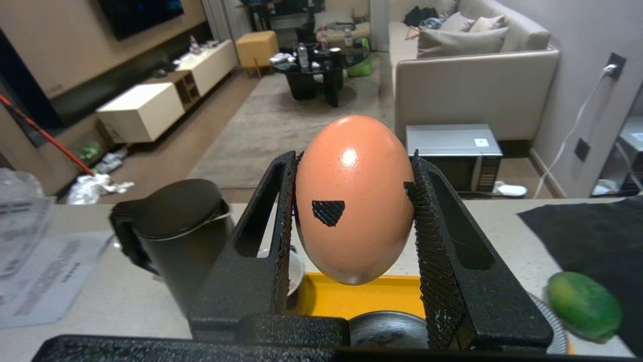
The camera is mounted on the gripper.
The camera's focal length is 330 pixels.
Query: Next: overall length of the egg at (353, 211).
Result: Roughly 6 centimetres.
